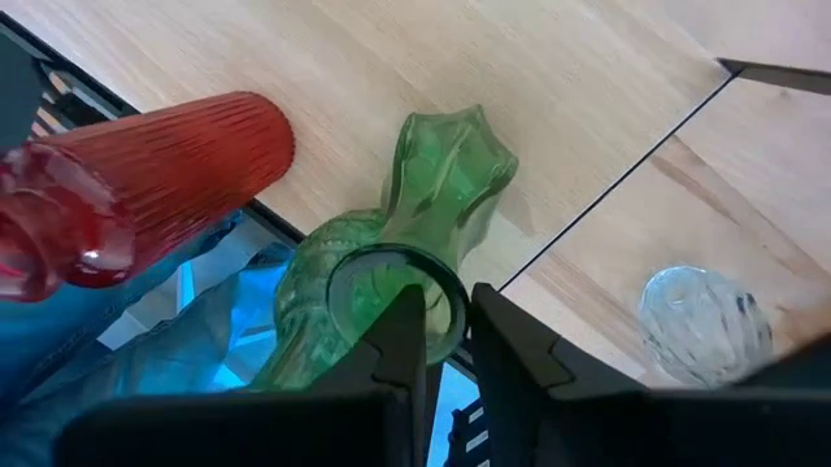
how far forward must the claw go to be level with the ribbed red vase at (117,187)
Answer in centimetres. 2.8 centimeters
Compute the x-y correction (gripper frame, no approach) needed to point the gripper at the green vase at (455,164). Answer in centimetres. right: 0.3 centimeters / up: 2.7 centimeters
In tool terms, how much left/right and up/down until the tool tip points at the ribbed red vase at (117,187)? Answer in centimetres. left: 10.2 centimeters / up: 2.3 centimeters
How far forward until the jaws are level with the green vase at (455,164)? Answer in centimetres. 4.6 centimeters
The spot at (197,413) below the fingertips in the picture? yes
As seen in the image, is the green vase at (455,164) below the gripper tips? no
